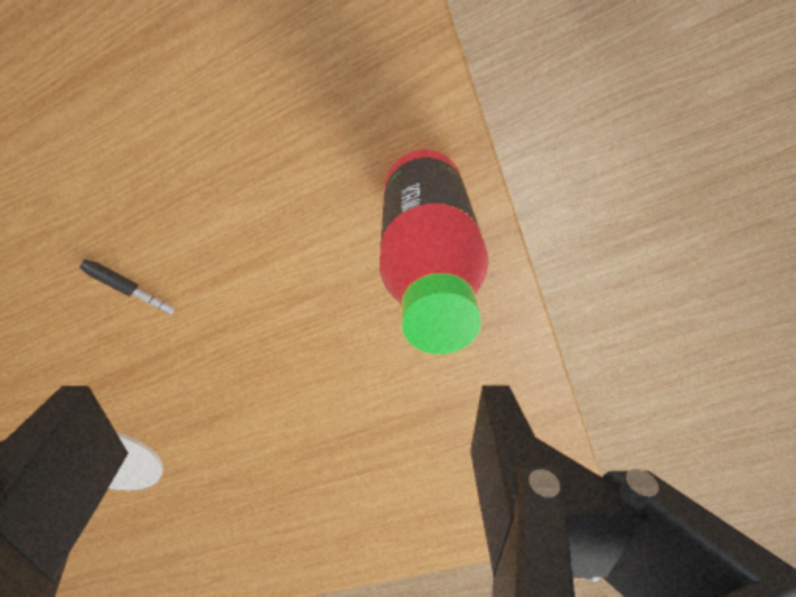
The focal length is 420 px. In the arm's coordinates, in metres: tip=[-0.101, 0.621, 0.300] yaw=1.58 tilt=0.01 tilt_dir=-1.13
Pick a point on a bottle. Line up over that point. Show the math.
Bottle: pixel (432, 252)
Going straight down, the gripper lands at: (360, 146)
Offset right in the image ≈ 0.036 m
Offset up in the image ≈ -0.009 m
Image right, in the arm's axes = (cos(yaw), sin(yaw)) = (cos(1.58), sin(1.58)) = (-0.009, 1.000)
Image up, in the arm's axes = (-sin(yaw), cos(yaw)) = (-1.000, -0.009)
Move = offset right · image right + offset up · image up = 0.036 · (-0.009, 1.000) + (-0.009) · (-1.000, -0.009) = (0.009, 0.036) m
New position = tip + move = (-0.101, 0.621) + (0.009, 0.036) = (-0.092, 0.657) m
Length of the move = √(0.009² + 0.036²) = 0.037 m
Already lined up (within 0.02 m)? 0.037 ≥ 0.02, so no
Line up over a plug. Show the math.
Plug: pixel (122, 283)
Going straight down, the gripper lands at: (360, 146)
Offset right in the image ≈ -0.173 m
Offset up in the image ≈ -0.095 m
Image right, in the arm's axes = (cos(yaw), sin(yaw)) = (cos(1.58), sin(1.58)) = (-0.009, 1.000)
Image up, in the arm's axes = (-sin(yaw), cos(yaw)) = (-1.000, -0.009)
Move = offset right · image right + offset up · image up = -0.173 · (-0.009, 1.000) + (-0.095) · (-1.000, -0.009) = (0.097, -0.172) m
New position = tip + move = (-0.101, 0.621) + (0.097, -0.172) = (-0.004, 0.449) m
Length of the move = √(0.097² + (-0.172)²) = 0.197 m
Already lined up (within 0.02 m)? 0.197 ≥ 0.02, so no
